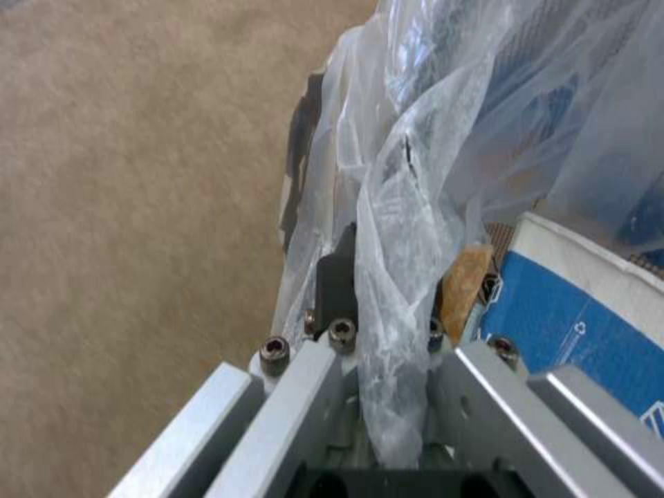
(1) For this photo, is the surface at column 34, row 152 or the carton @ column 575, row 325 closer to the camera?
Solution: the carton @ column 575, row 325
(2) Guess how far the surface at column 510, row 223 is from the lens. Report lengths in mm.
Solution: 224 mm
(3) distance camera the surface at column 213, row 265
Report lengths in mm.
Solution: 428 mm
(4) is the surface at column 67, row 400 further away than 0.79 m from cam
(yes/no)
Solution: no
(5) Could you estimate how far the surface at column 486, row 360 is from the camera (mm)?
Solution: 83 mm
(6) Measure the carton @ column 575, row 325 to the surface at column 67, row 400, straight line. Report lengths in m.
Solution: 0.431 m
